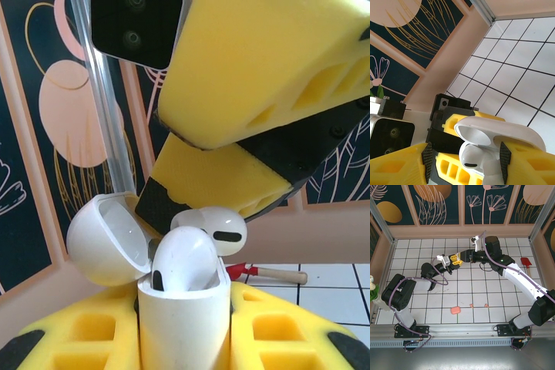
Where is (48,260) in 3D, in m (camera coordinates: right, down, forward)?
(-0.265, 0.148, 0.587)

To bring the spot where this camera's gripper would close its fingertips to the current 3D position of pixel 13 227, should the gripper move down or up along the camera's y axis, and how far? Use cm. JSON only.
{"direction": "down", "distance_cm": 4.0}

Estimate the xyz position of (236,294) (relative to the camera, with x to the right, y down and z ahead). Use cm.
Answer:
(1.4, 3.0, 8.3)

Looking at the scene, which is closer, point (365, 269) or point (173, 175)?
point (173, 175)

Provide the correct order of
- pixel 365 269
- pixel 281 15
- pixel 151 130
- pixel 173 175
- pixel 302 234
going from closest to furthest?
pixel 281 15 < pixel 173 175 < pixel 365 269 < pixel 302 234 < pixel 151 130

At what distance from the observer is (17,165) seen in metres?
0.547

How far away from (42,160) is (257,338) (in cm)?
61.7

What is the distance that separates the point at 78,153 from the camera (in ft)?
2.287

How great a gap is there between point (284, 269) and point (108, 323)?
621 millimetres

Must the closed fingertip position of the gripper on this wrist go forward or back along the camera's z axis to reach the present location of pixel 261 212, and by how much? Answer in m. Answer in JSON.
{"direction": "forward", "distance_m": 0.045}

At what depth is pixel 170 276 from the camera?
6.8cm

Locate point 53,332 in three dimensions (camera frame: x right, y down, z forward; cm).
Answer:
(-2.8, 3.2, 6.5)

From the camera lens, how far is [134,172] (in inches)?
32.25

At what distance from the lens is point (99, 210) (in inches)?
3.00

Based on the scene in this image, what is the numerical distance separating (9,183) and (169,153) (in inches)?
20.19

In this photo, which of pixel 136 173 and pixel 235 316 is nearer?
pixel 235 316

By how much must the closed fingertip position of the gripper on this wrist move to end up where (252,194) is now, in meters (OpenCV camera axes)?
(0.025, -0.031, 0.022)

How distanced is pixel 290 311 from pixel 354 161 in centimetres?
64.4

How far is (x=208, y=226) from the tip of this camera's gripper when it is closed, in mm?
23

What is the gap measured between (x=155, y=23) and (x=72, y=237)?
0.356 ft

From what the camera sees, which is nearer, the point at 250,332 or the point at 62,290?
the point at 250,332

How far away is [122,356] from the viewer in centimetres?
6.0

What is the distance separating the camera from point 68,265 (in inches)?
24.84

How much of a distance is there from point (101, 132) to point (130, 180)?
0.145m

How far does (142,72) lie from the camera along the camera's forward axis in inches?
29.33

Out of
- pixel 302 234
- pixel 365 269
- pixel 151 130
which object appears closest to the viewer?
pixel 365 269

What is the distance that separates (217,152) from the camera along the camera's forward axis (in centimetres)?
12.0
